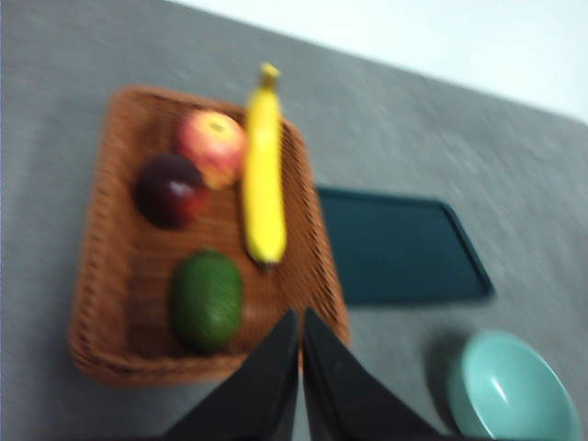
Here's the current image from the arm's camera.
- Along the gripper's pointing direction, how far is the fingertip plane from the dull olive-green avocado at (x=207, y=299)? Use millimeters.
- about 161 millimeters
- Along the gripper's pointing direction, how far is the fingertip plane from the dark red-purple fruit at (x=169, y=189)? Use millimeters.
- about 233 millimeters
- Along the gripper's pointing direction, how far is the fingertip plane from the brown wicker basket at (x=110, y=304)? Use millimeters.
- about 156 millimeters
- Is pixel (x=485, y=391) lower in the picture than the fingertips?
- yes
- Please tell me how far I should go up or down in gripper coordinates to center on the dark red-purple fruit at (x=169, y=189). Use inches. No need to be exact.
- down: 1 inch
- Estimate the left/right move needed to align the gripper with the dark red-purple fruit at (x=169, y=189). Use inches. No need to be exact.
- left: 4 inches
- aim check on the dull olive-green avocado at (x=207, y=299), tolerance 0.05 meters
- no
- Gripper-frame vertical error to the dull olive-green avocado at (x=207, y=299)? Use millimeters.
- down: 90 millimeters
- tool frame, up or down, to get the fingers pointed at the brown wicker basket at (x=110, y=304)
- down
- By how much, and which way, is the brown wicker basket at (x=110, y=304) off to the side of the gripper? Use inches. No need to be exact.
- left: 5 inches
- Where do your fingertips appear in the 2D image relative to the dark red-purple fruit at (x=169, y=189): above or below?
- below
